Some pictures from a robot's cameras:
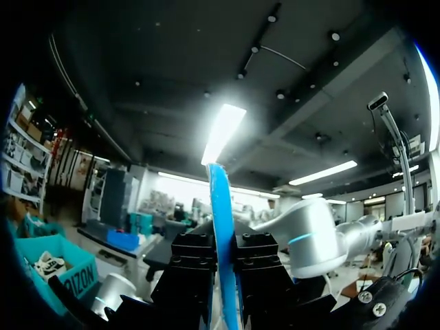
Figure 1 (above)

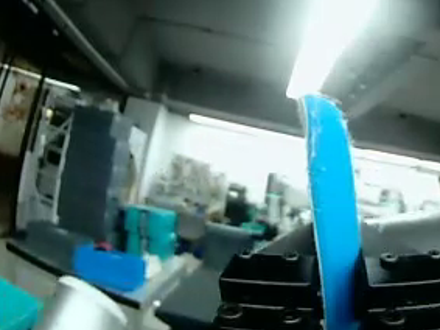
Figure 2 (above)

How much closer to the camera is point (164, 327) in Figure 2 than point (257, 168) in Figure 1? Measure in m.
2.59 m
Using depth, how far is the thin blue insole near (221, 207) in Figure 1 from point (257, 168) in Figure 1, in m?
about 4.16 m
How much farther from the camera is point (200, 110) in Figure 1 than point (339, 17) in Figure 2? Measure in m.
0.41 m
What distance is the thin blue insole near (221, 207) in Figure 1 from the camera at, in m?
about 0.10 m
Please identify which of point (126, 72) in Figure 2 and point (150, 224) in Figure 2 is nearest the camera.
point (150, 224) in Figure 2
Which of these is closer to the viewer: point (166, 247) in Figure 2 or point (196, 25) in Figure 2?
point (166, 247) in Figure 2
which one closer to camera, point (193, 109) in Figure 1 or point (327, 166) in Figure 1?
point (193, 109) in Figure 1
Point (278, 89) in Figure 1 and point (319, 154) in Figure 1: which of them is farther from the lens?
point (319, 154) in Figure 1
